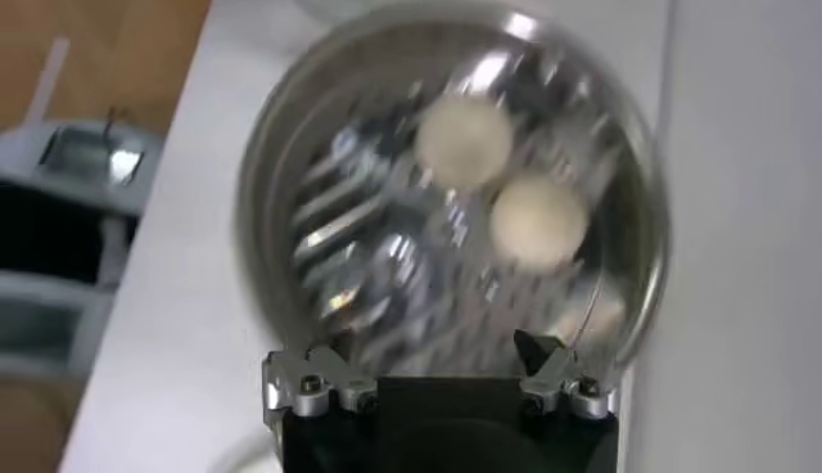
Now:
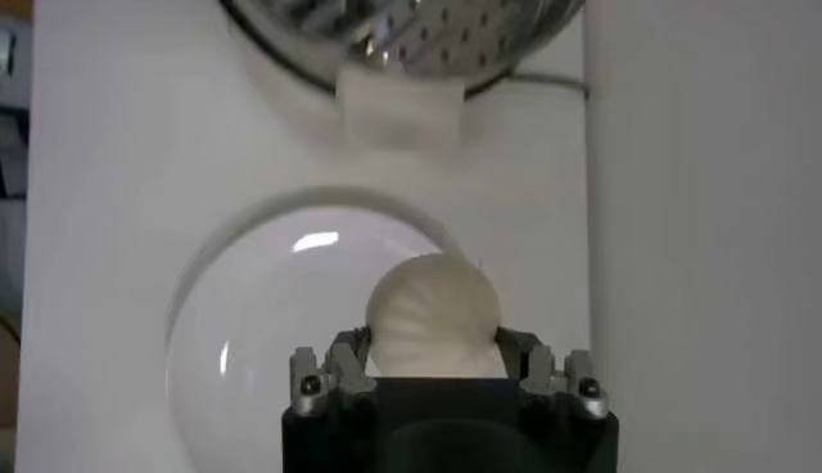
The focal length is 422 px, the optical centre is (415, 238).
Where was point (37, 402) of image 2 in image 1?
out of view
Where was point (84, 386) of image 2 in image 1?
out of view
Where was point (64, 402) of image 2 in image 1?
out of view
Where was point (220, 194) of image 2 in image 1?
[255, 412]
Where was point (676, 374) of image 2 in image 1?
out of view
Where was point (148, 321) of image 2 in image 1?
out of view
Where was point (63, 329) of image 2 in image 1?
out of view
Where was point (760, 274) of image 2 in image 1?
out of view
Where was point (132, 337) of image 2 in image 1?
out of view
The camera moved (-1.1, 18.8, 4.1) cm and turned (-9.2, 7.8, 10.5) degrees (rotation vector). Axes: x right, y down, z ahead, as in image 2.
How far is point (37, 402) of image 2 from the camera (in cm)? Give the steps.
Same point in image 1: out of view, so can't triangulate
Depth by eye ≈ 36.3 cm
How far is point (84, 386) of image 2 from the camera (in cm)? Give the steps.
Same point in image 1: out of view, so can't triangulate
Depth by eye ≈ 37.1 cm
